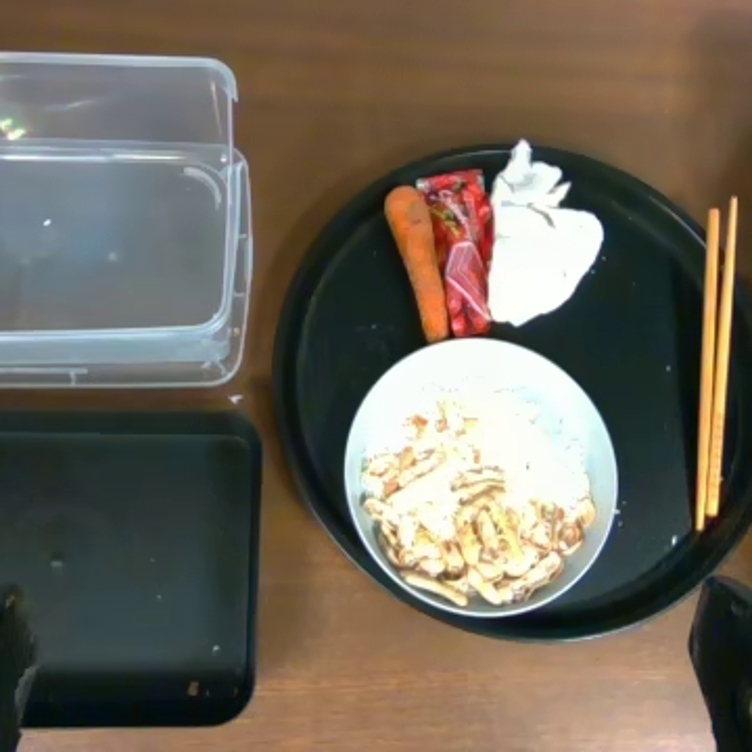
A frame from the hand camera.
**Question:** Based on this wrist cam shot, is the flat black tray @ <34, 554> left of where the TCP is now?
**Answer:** Yes

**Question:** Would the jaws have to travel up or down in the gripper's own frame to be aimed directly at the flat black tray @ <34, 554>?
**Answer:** Move down.

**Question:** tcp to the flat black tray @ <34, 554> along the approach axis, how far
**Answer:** That'd be 27.9 cm.

